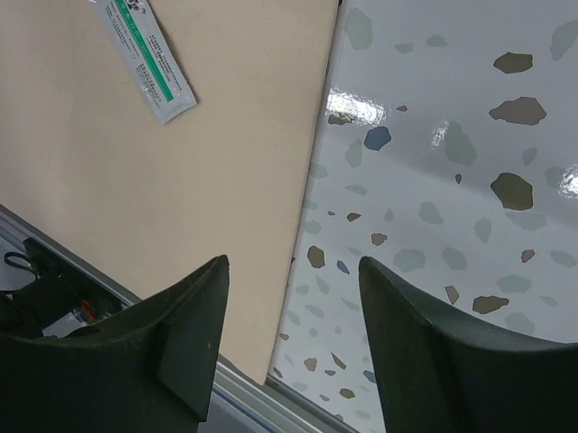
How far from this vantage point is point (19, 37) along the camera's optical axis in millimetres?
316

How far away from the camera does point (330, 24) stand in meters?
0.175

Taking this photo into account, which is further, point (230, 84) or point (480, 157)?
point (230, 84)

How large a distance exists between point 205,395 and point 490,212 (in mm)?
155

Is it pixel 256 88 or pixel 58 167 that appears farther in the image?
pixel 58 167

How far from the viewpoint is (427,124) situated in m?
0.176

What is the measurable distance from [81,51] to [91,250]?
24.5 centimetres

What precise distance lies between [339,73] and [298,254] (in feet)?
0.420

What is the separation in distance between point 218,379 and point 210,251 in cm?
19.8

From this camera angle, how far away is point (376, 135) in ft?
0.628

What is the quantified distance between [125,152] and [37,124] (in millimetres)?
136

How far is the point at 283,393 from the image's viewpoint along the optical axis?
1.218 ft

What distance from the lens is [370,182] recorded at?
20.6 cm

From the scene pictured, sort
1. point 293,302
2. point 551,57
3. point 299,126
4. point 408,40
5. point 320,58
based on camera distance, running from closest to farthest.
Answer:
point 551,57
point 408,40
point 320,58
point 299,126
point 293,302

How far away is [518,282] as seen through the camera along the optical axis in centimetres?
18.7

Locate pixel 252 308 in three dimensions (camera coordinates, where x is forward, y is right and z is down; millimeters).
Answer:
(318, -32, 81)

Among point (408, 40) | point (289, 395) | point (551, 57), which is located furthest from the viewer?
point (289, 395)

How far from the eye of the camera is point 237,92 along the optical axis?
22.1cm

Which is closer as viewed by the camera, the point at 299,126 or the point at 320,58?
the point at 320,58

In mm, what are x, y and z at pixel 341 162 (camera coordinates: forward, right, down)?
(210, 31, -31)

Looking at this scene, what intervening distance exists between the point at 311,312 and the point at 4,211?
0.521 metres

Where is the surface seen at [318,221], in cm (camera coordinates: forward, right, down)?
(23.9, 1.9, 0.3)

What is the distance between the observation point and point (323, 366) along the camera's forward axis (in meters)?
0.310
